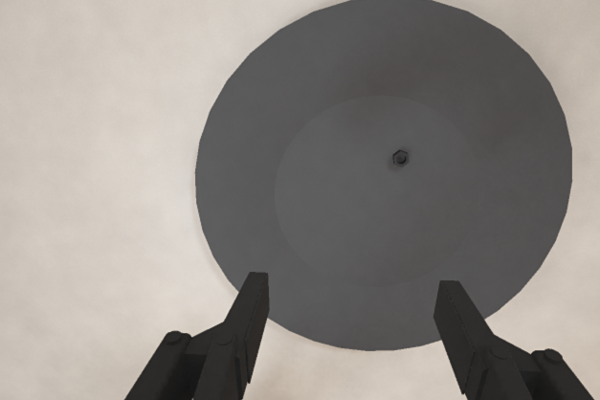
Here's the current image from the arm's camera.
Fingertips to the spot at pixel (549,74), what's the distance? [cm] Round it. 19 centimetres.
Which one's closer to my fingers, the spot at pixel (594,58) or the nut at (400,153)? The nut at (400,153).
how far do I still have to push forward to be even with the plate at (343,188)
[cm] Round it. 11 centimetres.
how far is the spot at pixel (3,146) in front of gripper along the direction its pointing
[cm] Round it. 12 centimetres.
Before grasping the spot at pixel (3,146), should you move the gripper right? Return a boolean. False
What vertical jog, in the tool frame, puts the fingertips in line with the spot at pixel (3,146)? [cm] Round it. Up 3 centimetres.
